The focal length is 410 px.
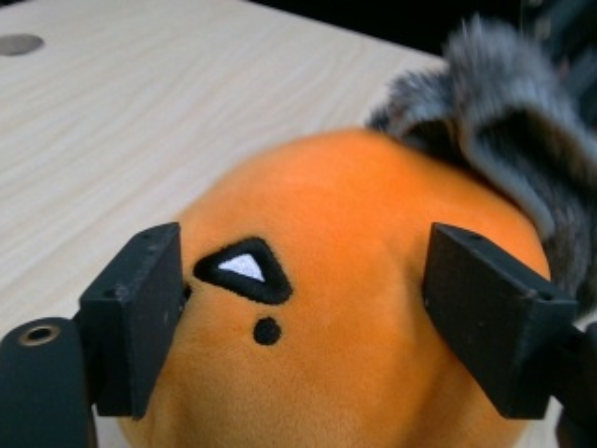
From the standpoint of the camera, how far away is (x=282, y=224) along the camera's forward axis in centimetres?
10.1

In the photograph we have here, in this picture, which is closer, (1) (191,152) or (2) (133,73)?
(1) (191,152)

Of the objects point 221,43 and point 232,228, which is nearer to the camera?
point 232,228

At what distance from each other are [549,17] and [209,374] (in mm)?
170

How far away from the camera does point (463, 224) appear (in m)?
0.111

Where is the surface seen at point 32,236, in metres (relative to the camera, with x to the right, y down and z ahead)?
(-0.144, 0.007, 0.208)

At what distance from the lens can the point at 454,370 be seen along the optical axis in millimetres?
93

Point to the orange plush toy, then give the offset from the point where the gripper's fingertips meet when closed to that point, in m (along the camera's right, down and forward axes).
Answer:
(340, 224), offset (0.009, -0.007, -0.009)

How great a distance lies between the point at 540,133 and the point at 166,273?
0.119 m

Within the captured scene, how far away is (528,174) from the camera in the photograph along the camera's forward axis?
0.132 metres

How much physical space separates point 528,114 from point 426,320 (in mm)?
74

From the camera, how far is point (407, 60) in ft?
1.388

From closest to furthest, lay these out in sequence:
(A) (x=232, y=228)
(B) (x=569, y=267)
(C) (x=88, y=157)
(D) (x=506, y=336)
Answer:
(D) (x=506, y=336), (A) (x=232, y=228), (B) (x=569, y=267), (C) (x=88, y=157)

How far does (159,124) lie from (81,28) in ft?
0.637

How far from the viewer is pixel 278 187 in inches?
5.06

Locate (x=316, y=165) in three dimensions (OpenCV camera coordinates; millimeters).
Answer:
(6, -19, 136)

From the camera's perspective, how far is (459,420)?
9.1 centimetres

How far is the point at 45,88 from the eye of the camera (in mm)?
308
